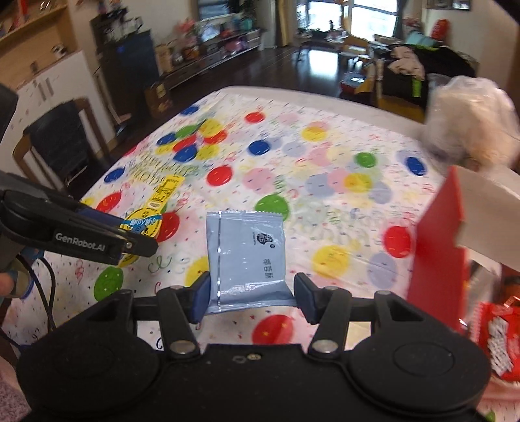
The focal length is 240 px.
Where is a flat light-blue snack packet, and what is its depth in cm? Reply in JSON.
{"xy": [248, 255], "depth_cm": 14.8}
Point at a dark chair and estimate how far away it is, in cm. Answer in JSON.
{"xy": [58, 142], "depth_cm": 76.8}
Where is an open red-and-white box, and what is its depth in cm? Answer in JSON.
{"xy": [438, 240], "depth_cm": 18.8}
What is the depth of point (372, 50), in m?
1.83
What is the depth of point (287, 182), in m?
0.34
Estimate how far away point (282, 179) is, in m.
0.34
